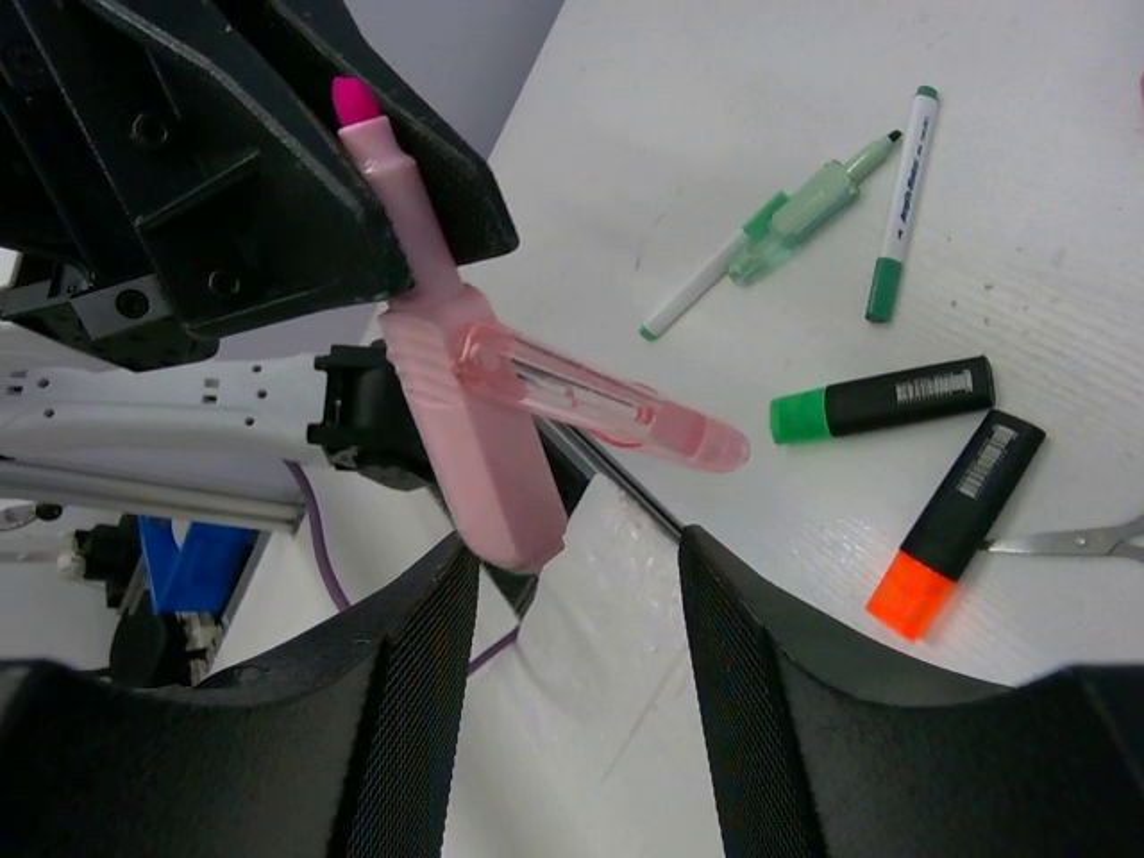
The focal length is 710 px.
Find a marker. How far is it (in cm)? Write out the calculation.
Location: (923, 115)
Edge pixels: (877, 321), (931, 88)
Span in the image = √((931 − 877)² + (321 − 88)²) = 239 px
Actual span ≈ 12.3 cm
Depth = focal length × actual span / span in the image = 710 × 12.3 / 239 = 36.5 cm
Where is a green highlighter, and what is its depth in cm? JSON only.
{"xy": [832, 188], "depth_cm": 37.8}
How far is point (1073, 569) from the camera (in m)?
0.274
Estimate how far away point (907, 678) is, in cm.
6.9
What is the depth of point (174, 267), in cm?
13.0
